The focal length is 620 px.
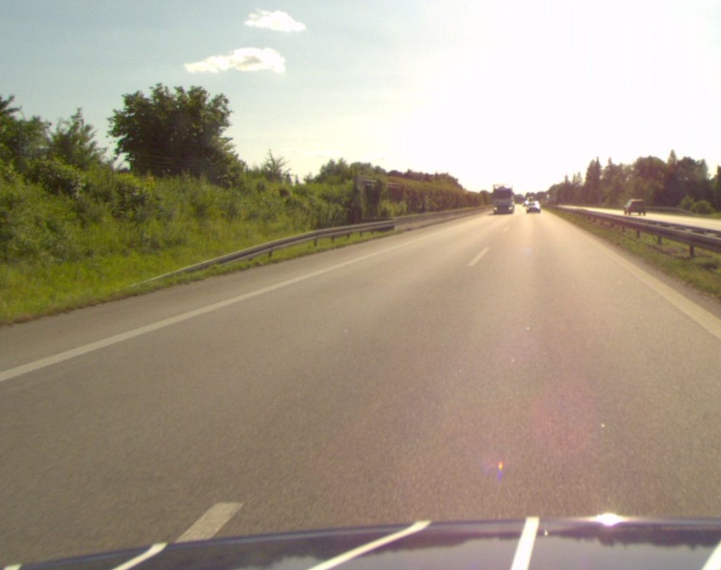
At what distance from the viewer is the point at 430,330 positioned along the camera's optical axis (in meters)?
8.33

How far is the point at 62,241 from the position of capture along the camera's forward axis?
59.1 ft

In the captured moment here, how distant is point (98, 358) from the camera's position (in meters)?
8.72

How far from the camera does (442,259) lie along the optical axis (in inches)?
727

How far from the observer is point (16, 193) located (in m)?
16.8

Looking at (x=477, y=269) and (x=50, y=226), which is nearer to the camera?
(x=477, y=269)

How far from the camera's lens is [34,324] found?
1164 cm

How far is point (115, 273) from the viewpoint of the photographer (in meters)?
18.3

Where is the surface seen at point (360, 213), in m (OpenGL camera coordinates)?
(0.38, 4.16, -36.93)

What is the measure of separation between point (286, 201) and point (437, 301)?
25.3 metres

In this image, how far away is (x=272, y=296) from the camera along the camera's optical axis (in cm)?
1313

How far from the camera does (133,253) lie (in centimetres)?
2022

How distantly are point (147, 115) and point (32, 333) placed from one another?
18.6 meters

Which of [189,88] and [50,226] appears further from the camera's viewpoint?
[189,88]

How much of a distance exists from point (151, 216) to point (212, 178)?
31.8 ft

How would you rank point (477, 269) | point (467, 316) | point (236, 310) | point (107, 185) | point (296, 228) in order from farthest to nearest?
point (296, 228) → point (107, 185) → point (477, 269) → point (236, 310) → point (467, 316)

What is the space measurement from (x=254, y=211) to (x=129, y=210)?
26.4 ft

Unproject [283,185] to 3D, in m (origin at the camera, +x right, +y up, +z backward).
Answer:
(-3.69, 5.54, -36.40)

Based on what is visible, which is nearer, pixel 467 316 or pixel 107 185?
pixel 467 316

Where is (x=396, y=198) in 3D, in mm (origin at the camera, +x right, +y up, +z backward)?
(2929, 6176, -44874)

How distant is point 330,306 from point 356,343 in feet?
10.3

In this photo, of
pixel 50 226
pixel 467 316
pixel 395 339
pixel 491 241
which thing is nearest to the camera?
pixel 395 339

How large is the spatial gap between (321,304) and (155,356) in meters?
3.44
